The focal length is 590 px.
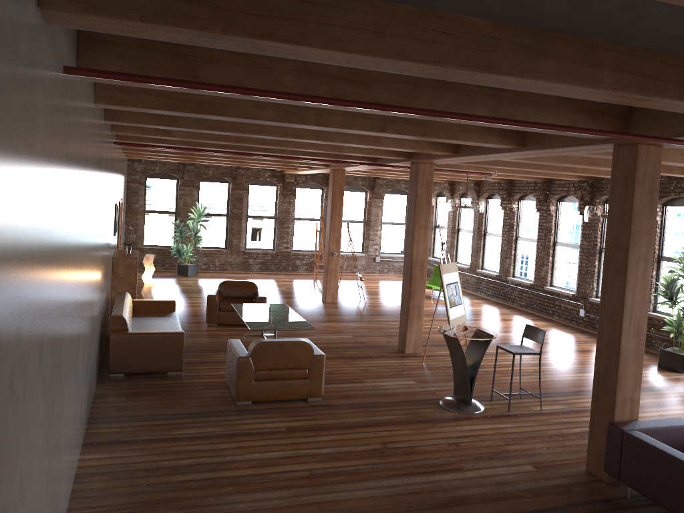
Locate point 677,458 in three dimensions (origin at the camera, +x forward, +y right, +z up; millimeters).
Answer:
(4572, 2593, -1772)

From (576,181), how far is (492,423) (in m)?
7.66

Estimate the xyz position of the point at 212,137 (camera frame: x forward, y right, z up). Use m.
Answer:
(8.34, -1.83, 1.29)

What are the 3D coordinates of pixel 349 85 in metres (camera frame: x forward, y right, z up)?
(4.33, 0.06, 1.05)

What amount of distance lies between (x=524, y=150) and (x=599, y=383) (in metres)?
2.56

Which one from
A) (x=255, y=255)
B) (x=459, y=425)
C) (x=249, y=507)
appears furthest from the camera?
(x=255, y=255)

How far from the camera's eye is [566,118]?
4952 millimetres

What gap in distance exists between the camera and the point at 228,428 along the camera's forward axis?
20.0 ft

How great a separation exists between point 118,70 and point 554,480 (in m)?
4.98

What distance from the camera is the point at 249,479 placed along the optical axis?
504 centimetres

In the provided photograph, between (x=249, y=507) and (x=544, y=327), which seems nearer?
(x=249, y=507)

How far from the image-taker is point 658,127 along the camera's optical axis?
4.86 metres

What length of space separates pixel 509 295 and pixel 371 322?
4.82m

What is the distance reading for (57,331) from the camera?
134 inches

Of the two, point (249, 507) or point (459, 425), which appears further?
point (459, 425)

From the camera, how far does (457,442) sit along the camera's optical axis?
240 inches

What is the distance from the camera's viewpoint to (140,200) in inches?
664

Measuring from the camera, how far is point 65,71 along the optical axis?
10.5 ft

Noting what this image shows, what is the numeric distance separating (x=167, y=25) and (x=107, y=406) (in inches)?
204

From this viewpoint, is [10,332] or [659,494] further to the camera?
[659,494]

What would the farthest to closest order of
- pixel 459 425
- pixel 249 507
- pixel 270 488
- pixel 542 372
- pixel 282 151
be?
pixel 282 151 → pixel 542 372 → pixel 459 425 → pixel 270 488 → pixel 249 507

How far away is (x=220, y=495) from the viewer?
4748 mm

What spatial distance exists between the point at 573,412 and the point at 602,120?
389 cm
